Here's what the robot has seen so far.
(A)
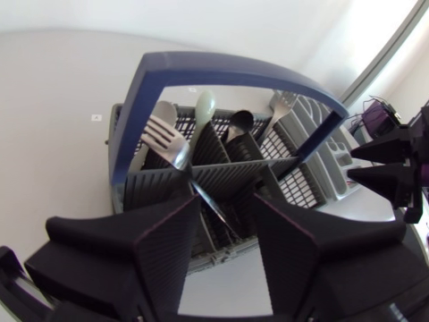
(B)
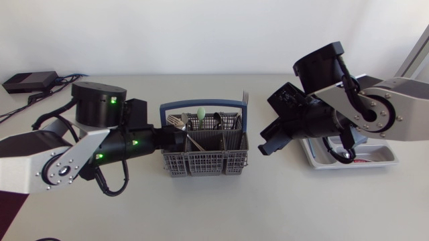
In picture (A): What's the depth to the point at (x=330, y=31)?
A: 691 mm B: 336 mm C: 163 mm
A
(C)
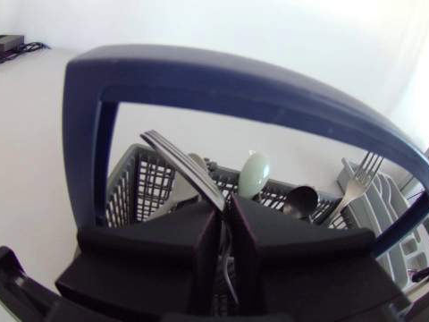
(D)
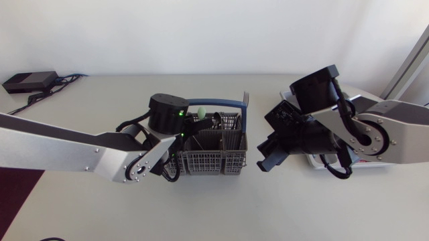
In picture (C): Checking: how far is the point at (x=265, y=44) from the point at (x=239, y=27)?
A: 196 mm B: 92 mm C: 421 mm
B
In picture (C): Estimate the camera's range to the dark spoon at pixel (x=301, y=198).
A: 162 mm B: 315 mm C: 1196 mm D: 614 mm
A
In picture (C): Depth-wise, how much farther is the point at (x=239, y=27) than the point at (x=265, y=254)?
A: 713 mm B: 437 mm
B
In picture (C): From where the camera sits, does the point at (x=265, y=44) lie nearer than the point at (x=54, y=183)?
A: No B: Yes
A
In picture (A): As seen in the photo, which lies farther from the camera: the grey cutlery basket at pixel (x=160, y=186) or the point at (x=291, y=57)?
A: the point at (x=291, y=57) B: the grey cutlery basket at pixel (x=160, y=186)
A
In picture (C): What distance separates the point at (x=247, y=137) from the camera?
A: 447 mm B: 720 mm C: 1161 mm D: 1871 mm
A
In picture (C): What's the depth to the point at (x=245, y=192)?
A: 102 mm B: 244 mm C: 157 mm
C
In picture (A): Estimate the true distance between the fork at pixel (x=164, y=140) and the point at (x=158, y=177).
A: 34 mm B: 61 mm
A
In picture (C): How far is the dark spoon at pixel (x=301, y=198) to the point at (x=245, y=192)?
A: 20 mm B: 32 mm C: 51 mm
C
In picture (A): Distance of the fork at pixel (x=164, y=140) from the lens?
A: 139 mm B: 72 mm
A
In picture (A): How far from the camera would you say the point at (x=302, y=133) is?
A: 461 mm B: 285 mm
A
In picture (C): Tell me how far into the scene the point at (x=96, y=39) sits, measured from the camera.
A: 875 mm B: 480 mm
B
